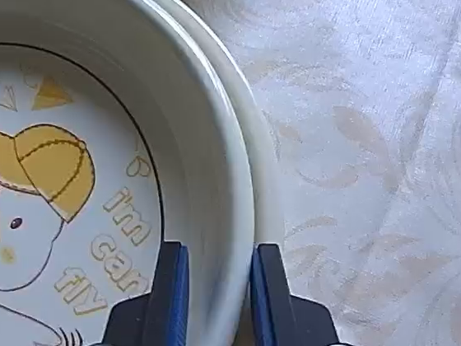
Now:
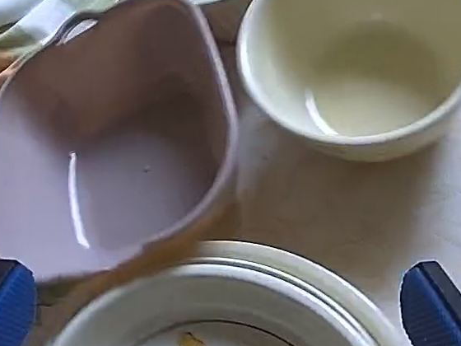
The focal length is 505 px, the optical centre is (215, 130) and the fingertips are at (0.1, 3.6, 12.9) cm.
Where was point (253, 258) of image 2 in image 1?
out of view
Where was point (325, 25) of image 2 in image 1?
out of view
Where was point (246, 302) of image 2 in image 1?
[14, 0]
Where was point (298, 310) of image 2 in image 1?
out of view
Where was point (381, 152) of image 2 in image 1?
out of view
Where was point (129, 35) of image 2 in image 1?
out of view
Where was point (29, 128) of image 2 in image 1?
out of view
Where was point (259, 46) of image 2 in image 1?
out of view
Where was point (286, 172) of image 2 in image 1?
out of view
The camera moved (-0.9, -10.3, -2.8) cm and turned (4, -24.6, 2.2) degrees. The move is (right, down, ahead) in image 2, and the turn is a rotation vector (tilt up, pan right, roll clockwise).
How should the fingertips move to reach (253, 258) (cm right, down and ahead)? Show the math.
Match in image 1: out of view, so can't triangulate
Estimated depth ≈ 21.0 cm
Right of the camera = (x - centre x) × depth / focal length = (253 - 215) × 21.0 / 505 = 1.6 cm
Down from the camera = (y - centre y) × depth / focal length = (258 - 130) × 21.0 / 505 = 5.3 cm
From the fingertips = (right, down, depth) - fingertips = (1.6, 5.3, 21.0) - (0.1, 3.6, 12.9) = (1.5, 1.7, 8.1) cm
Between the fingers? no
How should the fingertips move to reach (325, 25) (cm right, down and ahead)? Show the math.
Match in image 1: out of view, so can't triangulate
Estimated depth ≈ 25.2 cm
Right of the camera ≈ 5.7 cm
Down from the camera ≈ -5.4 cm
From the fingertips = (right, down, depth) - fingertips = (5.7, -5.4, 25.2) - (0.1, 3.6, 12.9) = (5.6, -9.0, 12.3) cm
Between the fingers? no
